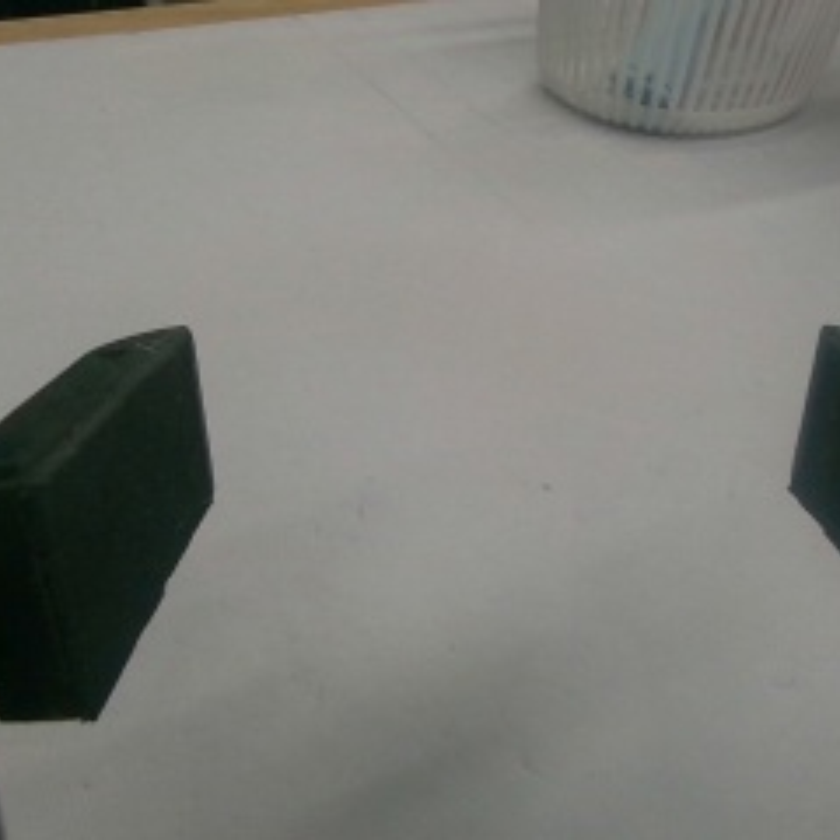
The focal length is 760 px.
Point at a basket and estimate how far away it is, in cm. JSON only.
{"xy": [687, 57], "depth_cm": 28.5}
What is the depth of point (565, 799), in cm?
12.6
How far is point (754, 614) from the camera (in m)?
0.154
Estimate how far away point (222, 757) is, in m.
0.126
